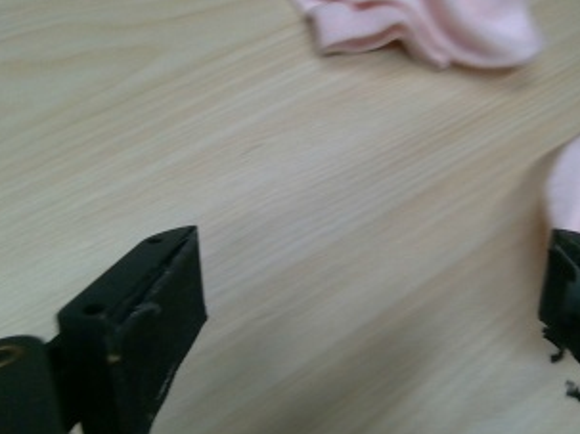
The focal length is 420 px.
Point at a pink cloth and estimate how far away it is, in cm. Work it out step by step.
Pixel: (473, 31)
Endpoints: (316, 33), (538, 33)
Apparent span = 538 - 316 = 222 px
Real span ≈ 9.8 cm
Distance = focal length · real span / apparent span = 420 · 9.8 / 222 = 18.5 cm
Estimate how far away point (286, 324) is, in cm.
12.7
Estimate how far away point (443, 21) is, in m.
0.169
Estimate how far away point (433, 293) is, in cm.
13.7
